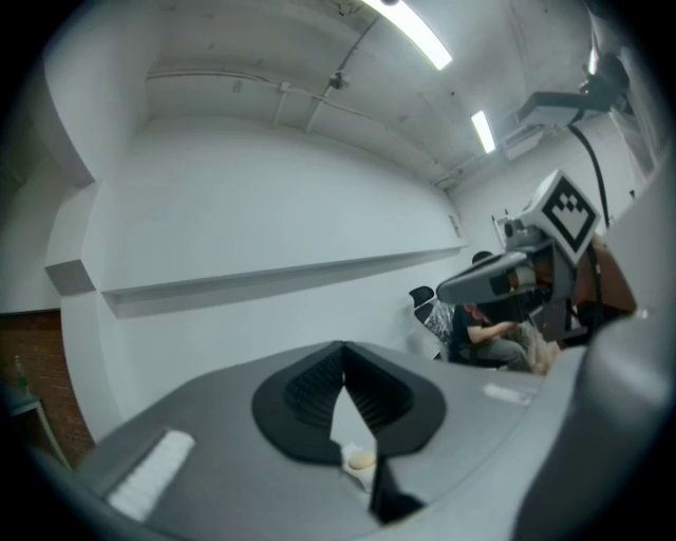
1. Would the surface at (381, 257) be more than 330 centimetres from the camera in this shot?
no
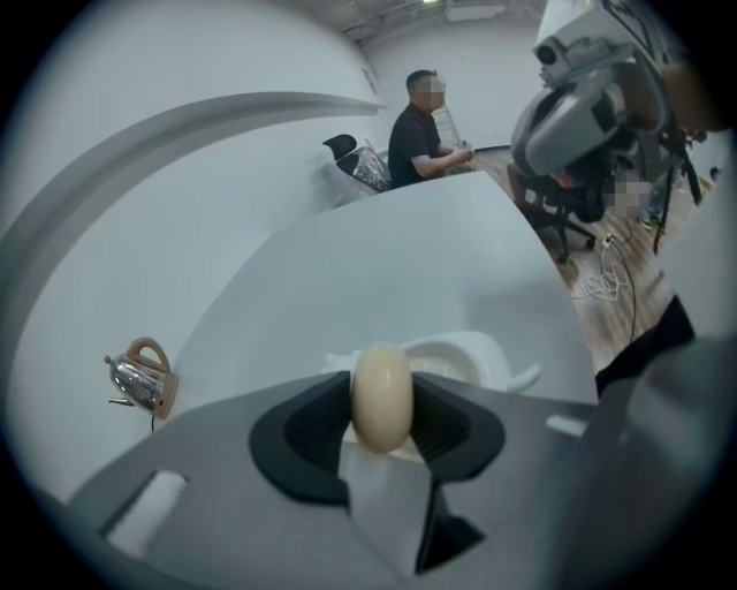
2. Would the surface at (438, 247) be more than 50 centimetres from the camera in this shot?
no
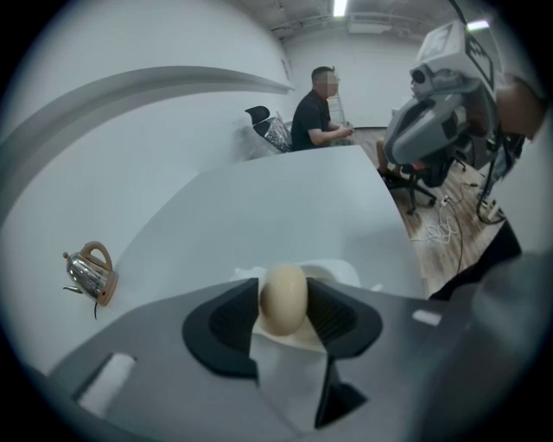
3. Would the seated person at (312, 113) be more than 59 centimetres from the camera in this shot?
yes
